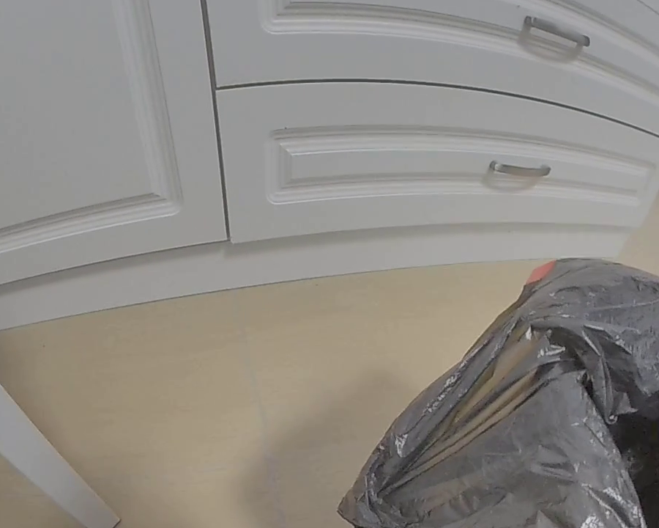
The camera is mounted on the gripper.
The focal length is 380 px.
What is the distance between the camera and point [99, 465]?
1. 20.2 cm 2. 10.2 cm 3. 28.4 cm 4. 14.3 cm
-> 3
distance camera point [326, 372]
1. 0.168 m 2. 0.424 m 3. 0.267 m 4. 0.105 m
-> 2
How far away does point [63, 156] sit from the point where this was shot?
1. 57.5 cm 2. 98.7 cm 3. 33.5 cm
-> 3
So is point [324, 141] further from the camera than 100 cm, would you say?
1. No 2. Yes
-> 1
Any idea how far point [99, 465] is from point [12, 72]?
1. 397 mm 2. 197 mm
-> 1
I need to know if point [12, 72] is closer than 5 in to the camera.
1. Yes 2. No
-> 2
